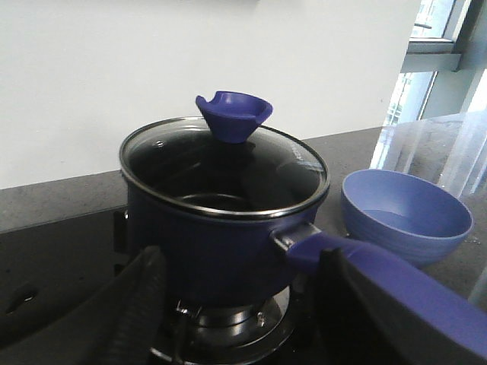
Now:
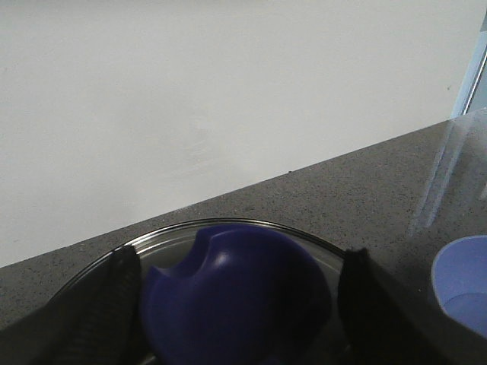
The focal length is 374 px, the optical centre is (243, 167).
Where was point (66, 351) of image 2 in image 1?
on the gripper
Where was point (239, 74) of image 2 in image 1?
[228, 63]
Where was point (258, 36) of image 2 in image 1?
[243, 38]
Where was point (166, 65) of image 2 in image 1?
[180, 49]
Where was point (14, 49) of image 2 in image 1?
[89, 23]
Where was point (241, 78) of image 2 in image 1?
[229, 66]
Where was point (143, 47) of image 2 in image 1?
[167, 34]
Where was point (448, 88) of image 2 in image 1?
[381, 100]
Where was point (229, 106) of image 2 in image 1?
[219, 86]
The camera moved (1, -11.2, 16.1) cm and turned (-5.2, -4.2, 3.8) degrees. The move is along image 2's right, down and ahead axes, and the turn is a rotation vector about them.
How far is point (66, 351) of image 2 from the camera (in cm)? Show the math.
In image 1: it moves with the camera, so can't triangulate
Estimated depth: about 6.5 cm
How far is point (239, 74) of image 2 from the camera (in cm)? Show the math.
In image 1: (228, 63)
Lens distortion: small
Corrected for the turn = (228, 63) rotated by (5.2, 4.2, -3.8) degrees = (247, 26)
Shift in y = 26 - 74 = -48 px
Pixels from centre = 26 - 167 = -141 px
Depth = (focal length * move down - pixels from centre * move ahead) / shift = (374 * (-11.2) - (-141) * 16.1) / (-48) = (-4188.8 - (-2270.1)) / (-48) = -1918.7 / (-48) = 40.0 cm
